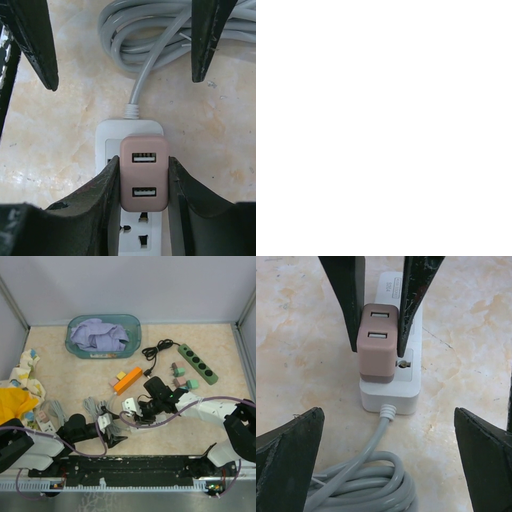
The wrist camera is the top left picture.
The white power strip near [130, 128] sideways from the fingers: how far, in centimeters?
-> Left 1.2 cm
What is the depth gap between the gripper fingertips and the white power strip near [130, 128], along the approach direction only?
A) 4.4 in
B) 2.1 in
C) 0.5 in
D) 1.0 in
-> D)
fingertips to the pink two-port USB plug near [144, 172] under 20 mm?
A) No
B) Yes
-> A)
